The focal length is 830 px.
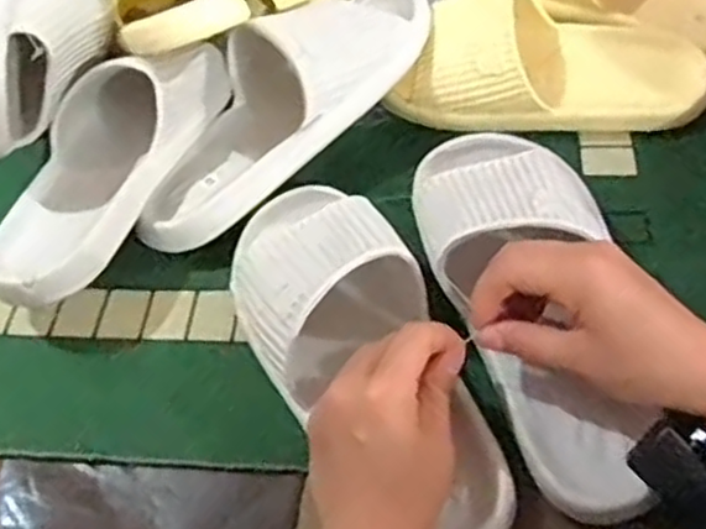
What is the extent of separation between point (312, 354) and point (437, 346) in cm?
9.3

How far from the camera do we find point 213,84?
63.3 cm

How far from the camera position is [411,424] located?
40.6cm

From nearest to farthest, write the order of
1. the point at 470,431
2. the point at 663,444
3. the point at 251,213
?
the point at 663,444, the point at 470,431, the point at 251,213

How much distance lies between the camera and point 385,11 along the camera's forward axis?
24.39 inches

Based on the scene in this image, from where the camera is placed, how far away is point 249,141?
1.982 ft

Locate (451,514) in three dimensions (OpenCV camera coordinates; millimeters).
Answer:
(53, 134, 445)

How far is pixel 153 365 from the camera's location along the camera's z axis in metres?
0.53

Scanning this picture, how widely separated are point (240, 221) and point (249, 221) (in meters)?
0.01

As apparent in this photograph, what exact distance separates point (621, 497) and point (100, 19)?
1.535ft

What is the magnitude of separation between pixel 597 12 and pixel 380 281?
291 mm

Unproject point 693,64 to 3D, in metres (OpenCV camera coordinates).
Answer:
(0.254, -0.149, 0.610)

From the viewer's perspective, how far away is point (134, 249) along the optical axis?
588 millimetres

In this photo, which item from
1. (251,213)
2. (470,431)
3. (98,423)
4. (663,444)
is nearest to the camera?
(663,444)

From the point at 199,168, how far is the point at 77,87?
0.10 meters

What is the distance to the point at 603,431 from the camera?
451mm

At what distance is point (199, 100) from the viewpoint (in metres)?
0.62

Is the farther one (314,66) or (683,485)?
(314,66)

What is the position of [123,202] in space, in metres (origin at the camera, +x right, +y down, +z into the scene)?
(-0.157, -0.043, 0.572)

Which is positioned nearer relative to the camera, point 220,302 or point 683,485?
point 683,485

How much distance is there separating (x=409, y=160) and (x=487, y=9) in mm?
126

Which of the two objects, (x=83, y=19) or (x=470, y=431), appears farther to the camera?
(x=83, y=19)

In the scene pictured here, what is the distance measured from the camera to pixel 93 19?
23.27 inches
